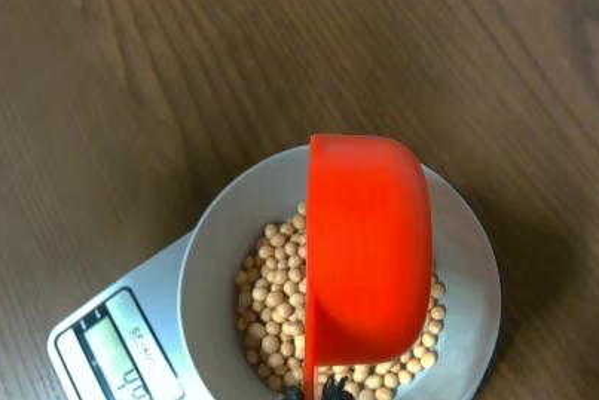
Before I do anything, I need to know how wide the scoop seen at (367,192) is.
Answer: 1.0 inches
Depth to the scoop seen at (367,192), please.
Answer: 3.8 inches
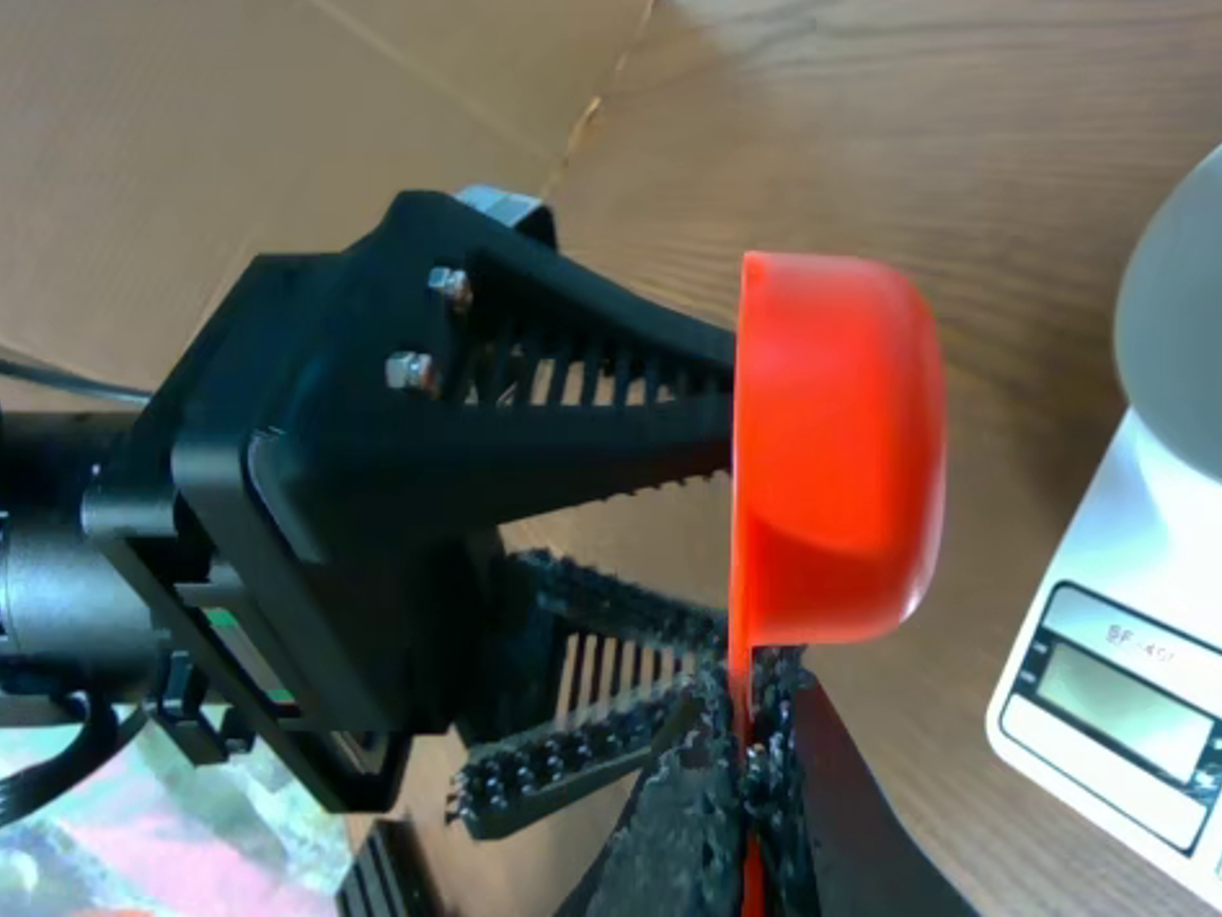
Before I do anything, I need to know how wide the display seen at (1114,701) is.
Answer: 0.7 inches
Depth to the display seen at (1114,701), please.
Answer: 9.9 inches
